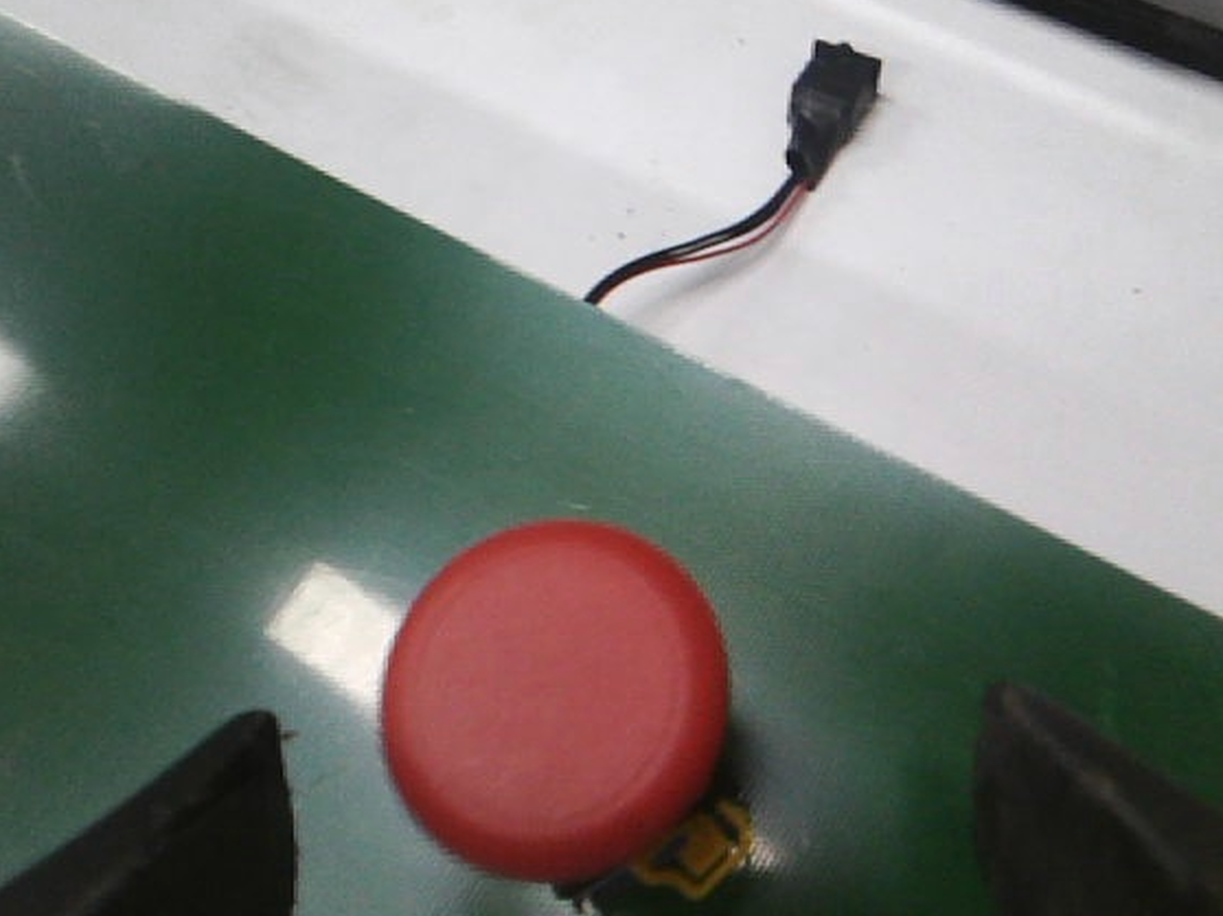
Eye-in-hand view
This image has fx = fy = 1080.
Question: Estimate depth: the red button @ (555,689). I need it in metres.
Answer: 0.109 metres

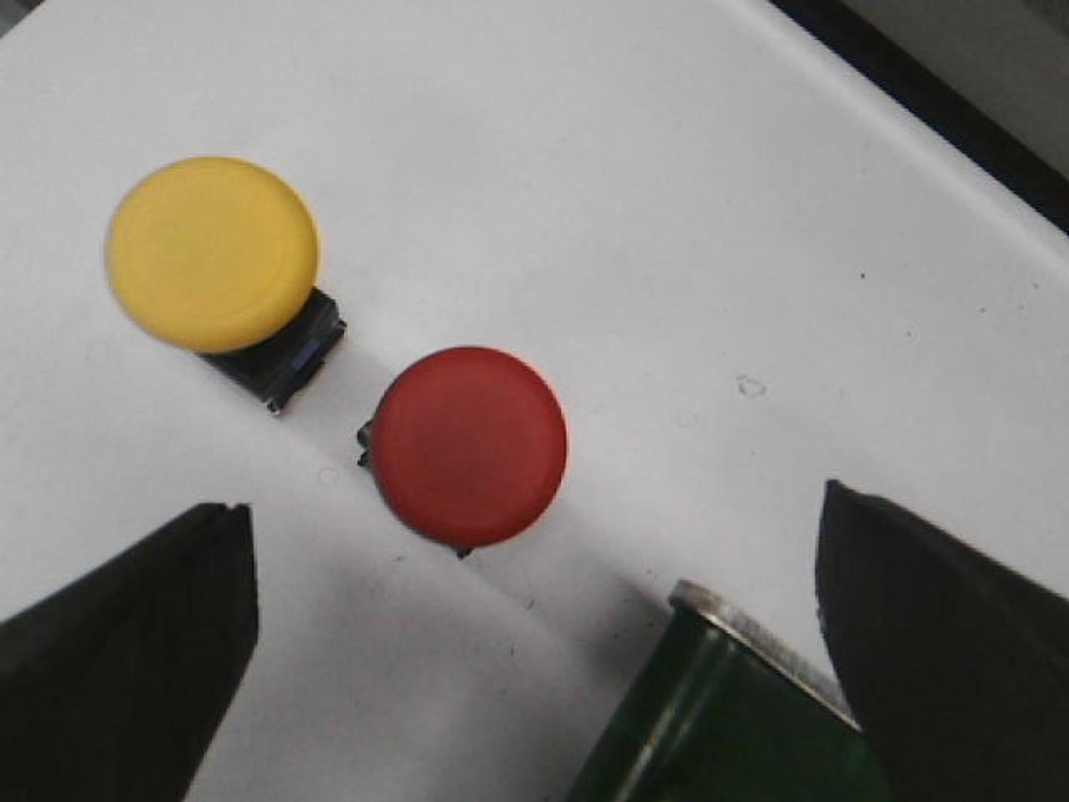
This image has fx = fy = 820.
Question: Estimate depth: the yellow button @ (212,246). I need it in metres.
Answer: 0.156 metres

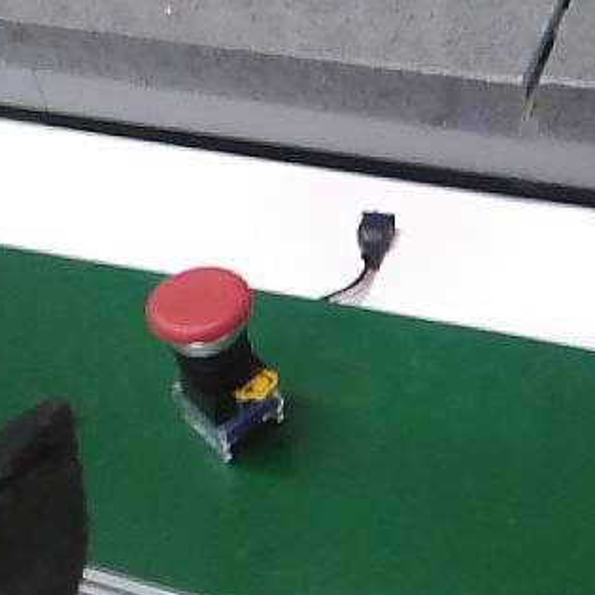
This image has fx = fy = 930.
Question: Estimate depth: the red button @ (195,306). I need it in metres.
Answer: 0.320 metres

